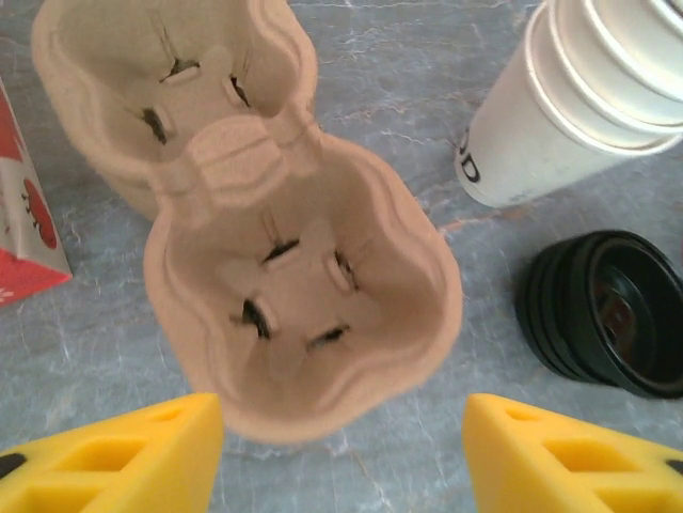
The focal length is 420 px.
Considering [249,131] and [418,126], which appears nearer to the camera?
[249,131]

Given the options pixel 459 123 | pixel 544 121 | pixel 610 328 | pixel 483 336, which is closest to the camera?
pixel 544 121

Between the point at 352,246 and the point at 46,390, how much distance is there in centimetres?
18.8

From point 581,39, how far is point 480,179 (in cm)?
11.2

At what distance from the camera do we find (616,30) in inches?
5.67

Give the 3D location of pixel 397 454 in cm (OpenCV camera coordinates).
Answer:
(3.6, 11.6, 24.5)

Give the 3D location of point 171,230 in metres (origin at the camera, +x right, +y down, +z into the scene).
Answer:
(-0.061, -0.010, 0.155)

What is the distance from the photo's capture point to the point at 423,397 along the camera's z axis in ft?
0.836

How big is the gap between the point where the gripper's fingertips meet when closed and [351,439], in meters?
0.166

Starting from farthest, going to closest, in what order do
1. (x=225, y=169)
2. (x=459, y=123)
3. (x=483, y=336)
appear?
(x=459, y=123) > (x=483, y=336) > (x=225, y=169)

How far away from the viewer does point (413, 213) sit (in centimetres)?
16.4

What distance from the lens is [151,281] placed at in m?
0.148

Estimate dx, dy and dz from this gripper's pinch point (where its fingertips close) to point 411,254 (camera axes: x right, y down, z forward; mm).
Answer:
(28, -36, 68)

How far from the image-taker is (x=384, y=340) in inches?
6.47

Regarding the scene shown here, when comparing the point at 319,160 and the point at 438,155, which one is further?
the point at 438,155

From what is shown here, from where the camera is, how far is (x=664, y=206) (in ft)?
1.015

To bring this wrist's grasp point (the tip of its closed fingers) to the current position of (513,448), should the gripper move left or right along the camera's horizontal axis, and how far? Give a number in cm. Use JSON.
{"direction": "right", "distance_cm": 2.8}

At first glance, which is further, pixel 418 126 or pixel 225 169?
pixel 418 126

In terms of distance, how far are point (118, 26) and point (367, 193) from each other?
0.437 ft

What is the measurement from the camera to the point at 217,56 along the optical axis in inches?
8.50

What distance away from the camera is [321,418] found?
14.1cm

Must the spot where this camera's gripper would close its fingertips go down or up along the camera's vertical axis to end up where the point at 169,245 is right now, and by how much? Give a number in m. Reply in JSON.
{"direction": "up", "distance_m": 0.039}

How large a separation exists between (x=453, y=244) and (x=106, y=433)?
242 millimetres

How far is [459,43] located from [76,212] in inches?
11.50

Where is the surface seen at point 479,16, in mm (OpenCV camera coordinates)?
(112, -188, 326)

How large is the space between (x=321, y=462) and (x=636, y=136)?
22.4 centimetres

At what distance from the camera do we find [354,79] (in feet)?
0.975
